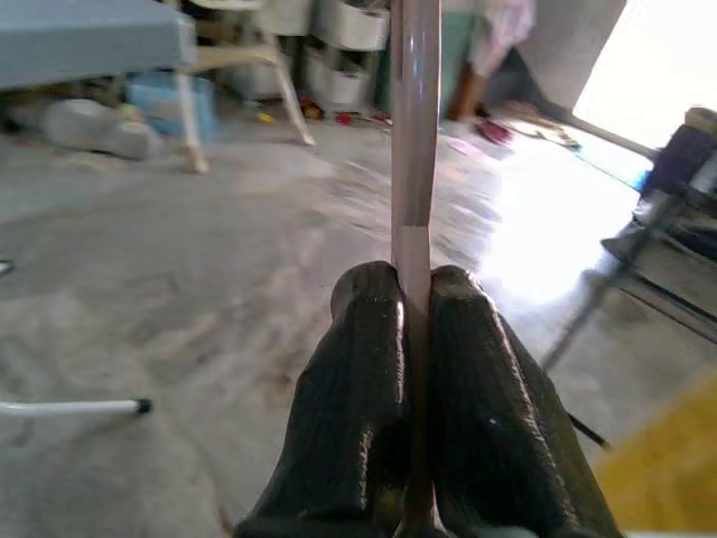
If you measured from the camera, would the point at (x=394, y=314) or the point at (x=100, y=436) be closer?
point at (x=394, y=314)
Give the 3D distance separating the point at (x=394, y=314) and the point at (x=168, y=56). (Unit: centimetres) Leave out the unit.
46
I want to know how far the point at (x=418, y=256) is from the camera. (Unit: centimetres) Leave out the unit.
8
